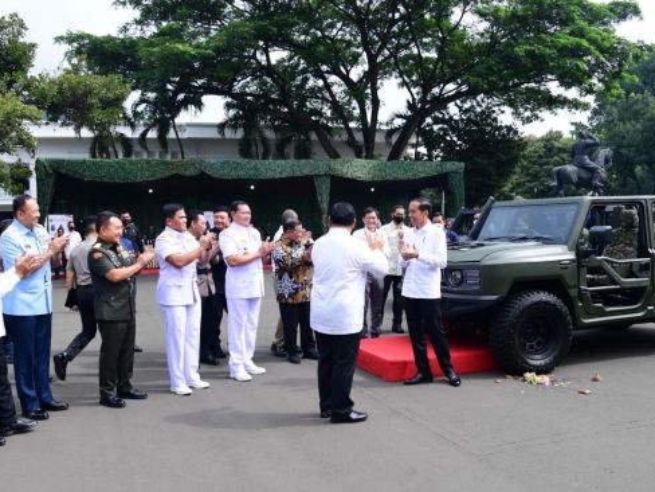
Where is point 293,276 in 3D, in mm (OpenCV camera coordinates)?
(-400, 354, 7194)

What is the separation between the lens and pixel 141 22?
85.4ft

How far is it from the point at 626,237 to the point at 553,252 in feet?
4.78

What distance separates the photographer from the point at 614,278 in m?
6.62

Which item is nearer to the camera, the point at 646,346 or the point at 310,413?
the point at 310,413

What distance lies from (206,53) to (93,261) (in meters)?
18.4

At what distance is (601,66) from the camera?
24.4 m

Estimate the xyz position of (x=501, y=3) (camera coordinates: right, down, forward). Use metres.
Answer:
(6.80, -9.48, 23.83)

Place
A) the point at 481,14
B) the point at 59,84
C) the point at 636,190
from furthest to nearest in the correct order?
the point at 636,190, the point at 481,14, the point at 59,84

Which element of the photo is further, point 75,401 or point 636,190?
point 636,190

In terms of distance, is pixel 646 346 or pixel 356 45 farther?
pixel 356 45

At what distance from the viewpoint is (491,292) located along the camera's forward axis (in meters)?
6.06

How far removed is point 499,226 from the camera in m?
7.50

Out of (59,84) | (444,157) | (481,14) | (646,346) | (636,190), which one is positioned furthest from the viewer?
(636,190)

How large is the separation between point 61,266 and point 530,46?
59.4ft

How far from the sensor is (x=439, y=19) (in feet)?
79.2

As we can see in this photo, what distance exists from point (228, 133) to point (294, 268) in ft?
89.9

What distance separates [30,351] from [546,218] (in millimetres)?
5440

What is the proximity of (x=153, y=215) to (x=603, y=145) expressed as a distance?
3693 cm

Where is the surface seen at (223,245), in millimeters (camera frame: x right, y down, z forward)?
(-1115, -7, 6599)

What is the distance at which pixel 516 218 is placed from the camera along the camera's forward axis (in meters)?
7.33

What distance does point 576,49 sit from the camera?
23026mm

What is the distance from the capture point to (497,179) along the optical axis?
31.1 meters
